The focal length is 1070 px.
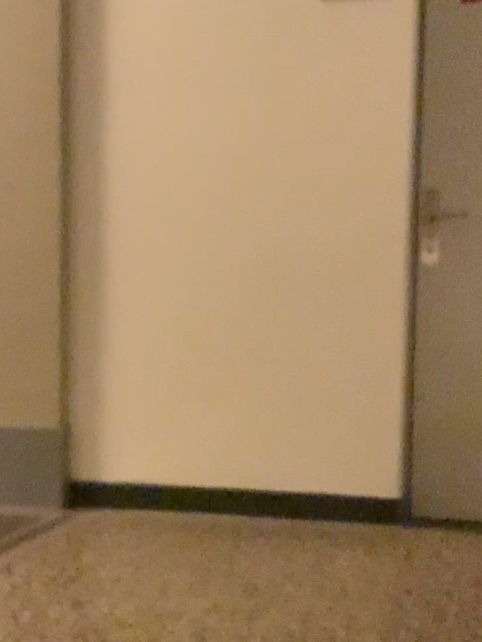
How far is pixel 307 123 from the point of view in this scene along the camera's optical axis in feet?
11.6

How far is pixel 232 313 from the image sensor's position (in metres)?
3.59

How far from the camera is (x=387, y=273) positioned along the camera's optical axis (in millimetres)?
3475

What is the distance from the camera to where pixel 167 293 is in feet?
11.9

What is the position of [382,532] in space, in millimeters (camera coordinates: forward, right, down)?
(3338, 442, 660)

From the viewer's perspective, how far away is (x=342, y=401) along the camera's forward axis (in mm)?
3514

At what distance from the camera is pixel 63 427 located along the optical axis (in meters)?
3.72

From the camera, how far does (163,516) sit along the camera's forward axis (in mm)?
3466

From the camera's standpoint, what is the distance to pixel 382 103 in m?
3.48

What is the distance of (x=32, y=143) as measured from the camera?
12.2ft

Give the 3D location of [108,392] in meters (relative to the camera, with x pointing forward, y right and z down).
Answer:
(3.67, -0.46, 0.25)

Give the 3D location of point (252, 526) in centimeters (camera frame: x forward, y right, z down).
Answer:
(335, 4, 65)
